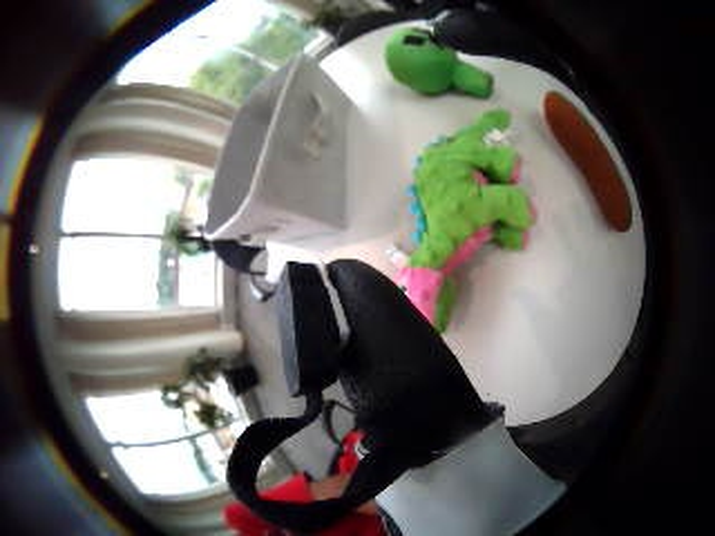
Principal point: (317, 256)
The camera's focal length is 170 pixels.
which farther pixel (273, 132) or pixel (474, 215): pixel (273, 132)
